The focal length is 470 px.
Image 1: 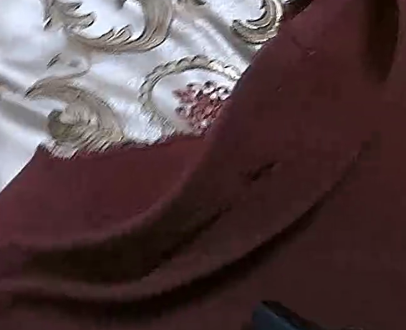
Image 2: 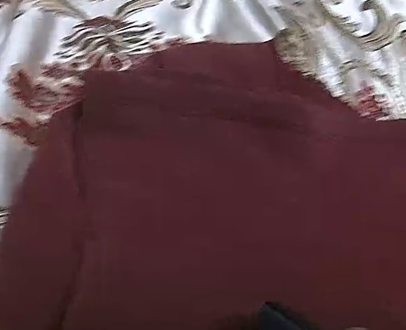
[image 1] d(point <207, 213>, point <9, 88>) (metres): 0.19
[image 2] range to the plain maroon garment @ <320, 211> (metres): 0.25
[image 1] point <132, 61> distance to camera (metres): 0.29
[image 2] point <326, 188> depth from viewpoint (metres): 0.26
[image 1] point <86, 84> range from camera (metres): 0.28
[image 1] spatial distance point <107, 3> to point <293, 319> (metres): 0.26
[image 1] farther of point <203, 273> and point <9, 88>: point <9, 88>
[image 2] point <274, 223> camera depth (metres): 0.24
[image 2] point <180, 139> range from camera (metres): 0.26
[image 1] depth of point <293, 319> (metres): 0.12
